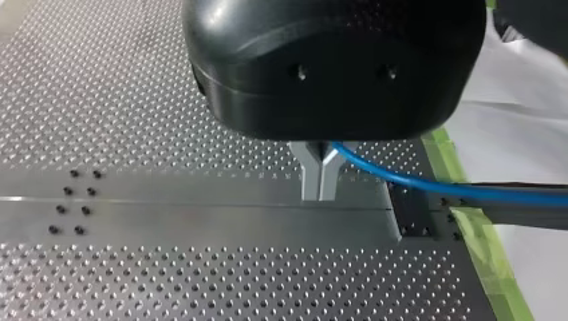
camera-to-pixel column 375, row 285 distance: 50.9 centimeters
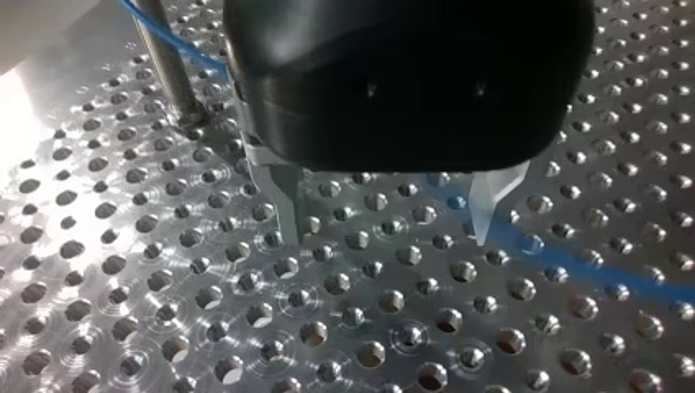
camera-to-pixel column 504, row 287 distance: 17.3 centimeters
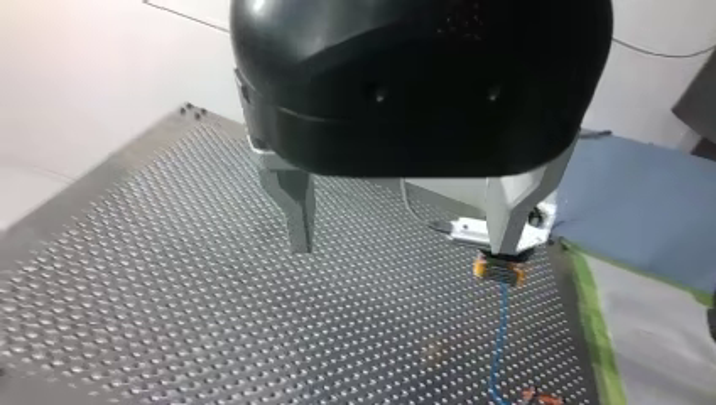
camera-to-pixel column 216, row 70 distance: 166.8 centimeters
